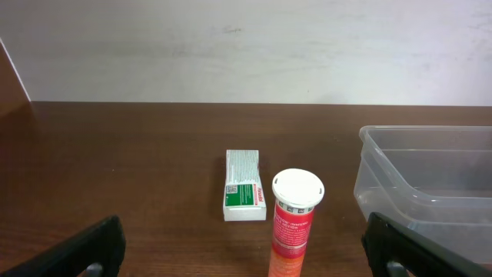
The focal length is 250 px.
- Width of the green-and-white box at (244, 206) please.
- 45 mm.
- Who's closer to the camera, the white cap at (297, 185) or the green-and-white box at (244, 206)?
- The white cap.
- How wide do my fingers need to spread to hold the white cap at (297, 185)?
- 33 mm.
